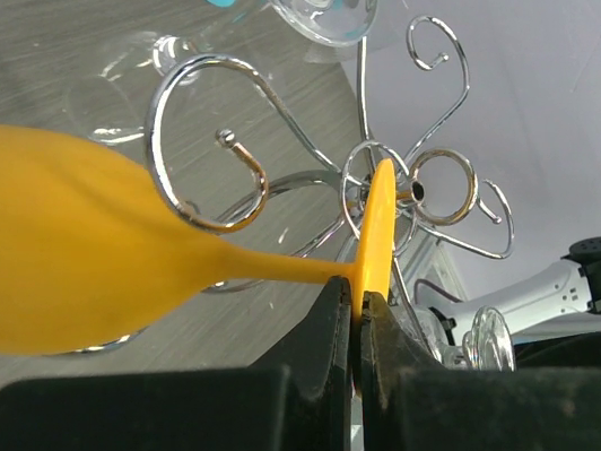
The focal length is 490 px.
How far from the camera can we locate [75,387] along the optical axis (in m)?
0.035

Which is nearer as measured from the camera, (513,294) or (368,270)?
(368,270)

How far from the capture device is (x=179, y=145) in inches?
21.39

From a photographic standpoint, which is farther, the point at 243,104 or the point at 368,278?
the point at 243,104

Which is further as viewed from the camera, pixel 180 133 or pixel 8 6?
pixel 180 133

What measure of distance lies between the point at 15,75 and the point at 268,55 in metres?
0.311

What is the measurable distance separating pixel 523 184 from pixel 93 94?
2.035 ft

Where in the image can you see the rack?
(210, 60)

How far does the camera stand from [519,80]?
67.7 centimetres

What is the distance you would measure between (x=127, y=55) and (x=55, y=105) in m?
0.095

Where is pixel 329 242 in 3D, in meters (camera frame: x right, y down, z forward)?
(0.043, 0.024, 0.689)

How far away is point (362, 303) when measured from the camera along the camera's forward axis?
0.405 feet

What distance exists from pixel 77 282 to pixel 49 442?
0.427 feet

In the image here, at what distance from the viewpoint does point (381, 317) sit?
4.28 inches

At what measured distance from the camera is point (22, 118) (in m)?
0.439

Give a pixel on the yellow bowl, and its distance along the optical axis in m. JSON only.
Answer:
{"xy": [26, 244], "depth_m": 0.151}

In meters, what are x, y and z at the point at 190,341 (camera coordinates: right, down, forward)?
(-0.109, 0.118, 0.512)

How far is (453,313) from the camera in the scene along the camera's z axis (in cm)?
60.2

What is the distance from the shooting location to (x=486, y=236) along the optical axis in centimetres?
85.1
